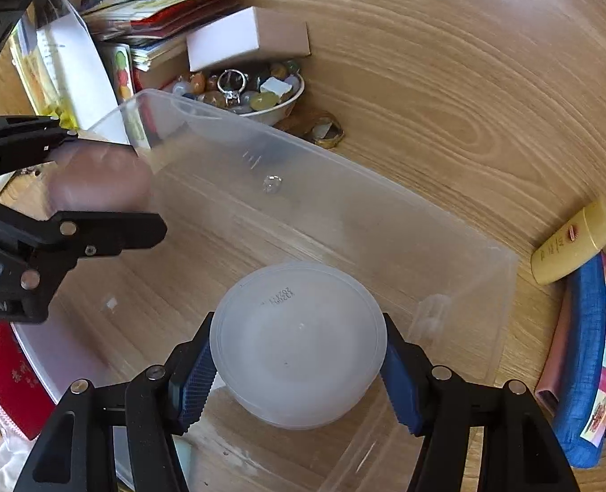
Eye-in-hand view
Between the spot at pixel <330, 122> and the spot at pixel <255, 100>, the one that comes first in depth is the spot at pixel <255, 100>.
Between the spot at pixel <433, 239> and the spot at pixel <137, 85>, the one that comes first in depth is the spot at pixel <433, 239>.
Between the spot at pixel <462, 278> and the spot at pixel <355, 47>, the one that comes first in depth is the spot at pixel <462, 278>.
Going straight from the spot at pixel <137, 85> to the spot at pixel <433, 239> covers 24.1 cm.
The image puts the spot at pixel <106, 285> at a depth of 15.7 cm.
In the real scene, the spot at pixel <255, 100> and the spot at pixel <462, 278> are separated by 18.0 cm, point to point.
